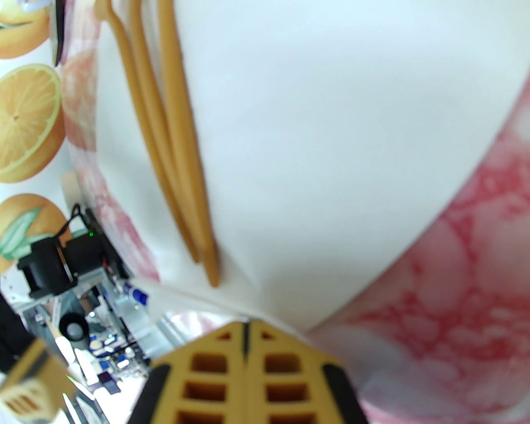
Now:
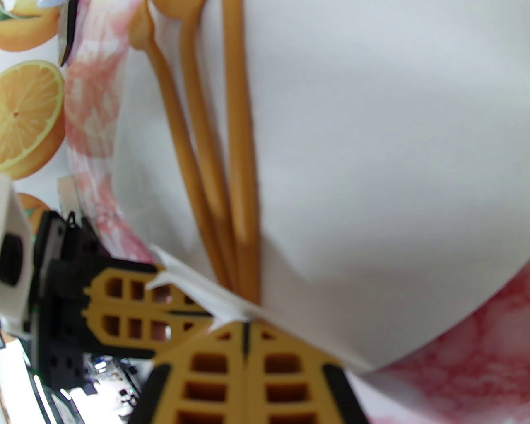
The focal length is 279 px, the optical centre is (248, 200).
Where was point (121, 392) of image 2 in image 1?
hidden
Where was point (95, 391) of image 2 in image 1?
[118, 390]
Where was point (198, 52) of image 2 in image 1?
[146, 13]
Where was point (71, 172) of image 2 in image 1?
[73, 166]
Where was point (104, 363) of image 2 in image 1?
[127, 361]
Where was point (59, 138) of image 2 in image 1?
[61, 136]
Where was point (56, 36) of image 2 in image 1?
[48, 39]
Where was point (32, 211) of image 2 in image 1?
[38, 210]
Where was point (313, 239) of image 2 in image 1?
[249, 159]
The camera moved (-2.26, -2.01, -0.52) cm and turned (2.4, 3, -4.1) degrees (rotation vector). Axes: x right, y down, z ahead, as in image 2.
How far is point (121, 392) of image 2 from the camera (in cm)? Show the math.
Match in image 1: hidden, so can't triangulate
Estimated depth: about 281.9 cm
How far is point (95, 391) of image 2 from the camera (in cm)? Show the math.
Match in image 1: (118, 390)
Lens distortion: too large to triangulate
Estimated depth: about 259.6 cm
